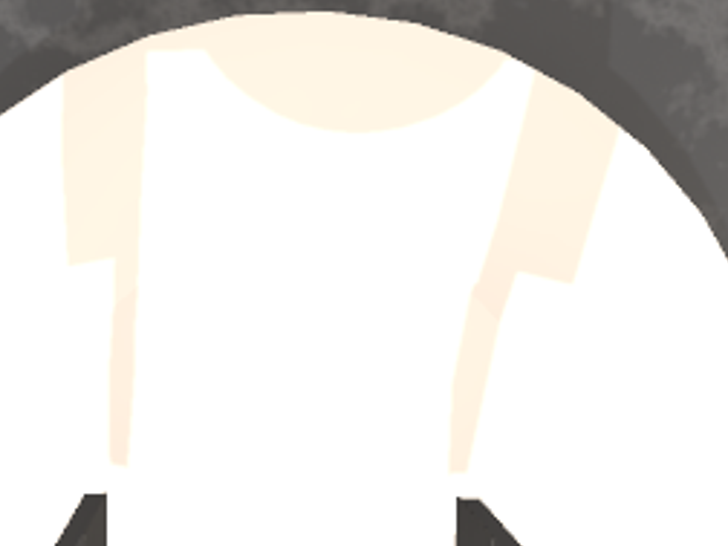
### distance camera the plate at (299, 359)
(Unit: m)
0.182

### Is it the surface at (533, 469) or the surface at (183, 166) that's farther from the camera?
surface at (533, 469)

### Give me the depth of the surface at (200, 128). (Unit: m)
0.166

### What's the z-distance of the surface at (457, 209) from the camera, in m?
0.179

